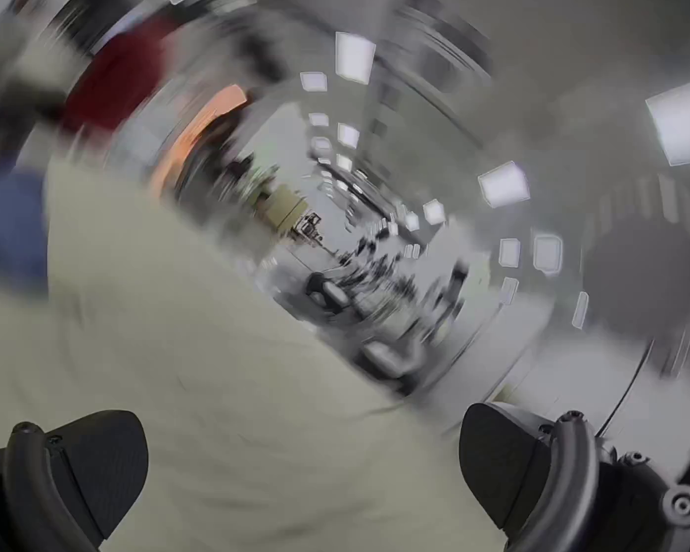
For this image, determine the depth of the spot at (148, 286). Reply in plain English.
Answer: From the lens, the spot at (148, 286) is about 52.2 cm away.
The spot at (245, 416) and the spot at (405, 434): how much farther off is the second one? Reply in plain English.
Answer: The spot at (405, 434) is farther from the camera than the spot at (245, 416) by 37.6 cm.
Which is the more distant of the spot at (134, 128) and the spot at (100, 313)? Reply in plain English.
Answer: Of the two, the spot at (134, 128) and the spot at (100, 313), the farther is the spot at (134, 128).
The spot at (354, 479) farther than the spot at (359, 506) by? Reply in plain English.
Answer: The front-to-back separation from the spot at (359, 506) back to the spot at (354, 479) is 6.7 cm.
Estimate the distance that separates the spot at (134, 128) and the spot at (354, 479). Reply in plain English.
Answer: Taking depth into account, the spot at (134, 128) and the spot at (354, 479) are 307.7 cm apart.
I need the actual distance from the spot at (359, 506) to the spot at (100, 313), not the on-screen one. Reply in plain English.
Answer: The distance from the spot at (359, 506) to the spot at (100, 313) is 56.5 cm.
